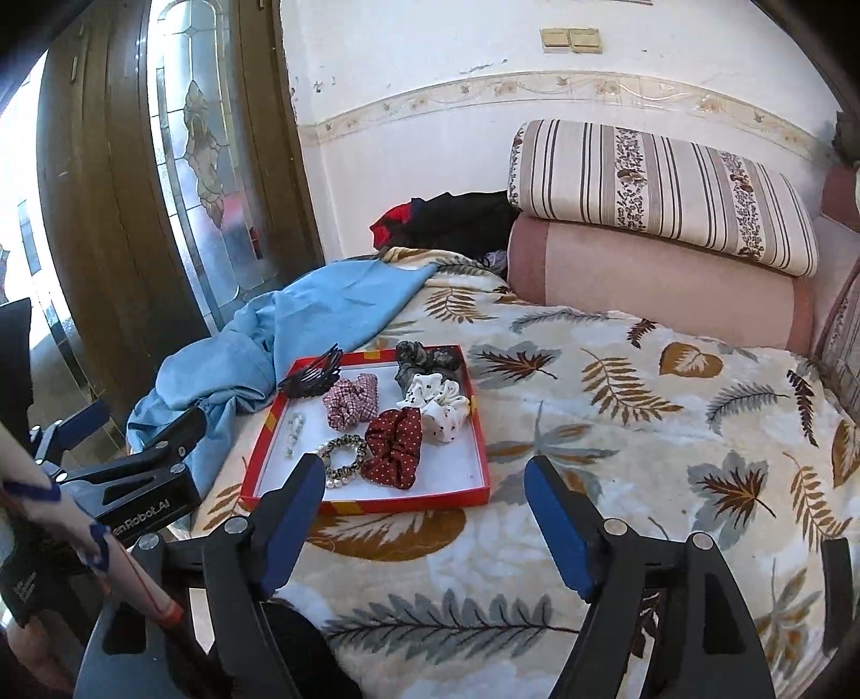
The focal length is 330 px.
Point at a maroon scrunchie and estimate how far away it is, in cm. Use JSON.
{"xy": [392, 435], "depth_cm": 34.2}
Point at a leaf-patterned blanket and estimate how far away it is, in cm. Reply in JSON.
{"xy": [679, 433], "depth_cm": 32.6}
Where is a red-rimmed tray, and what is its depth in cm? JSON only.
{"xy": [452, 476], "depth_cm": 33.4}
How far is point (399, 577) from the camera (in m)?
0.247
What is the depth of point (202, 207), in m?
0.806
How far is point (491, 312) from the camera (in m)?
0.643
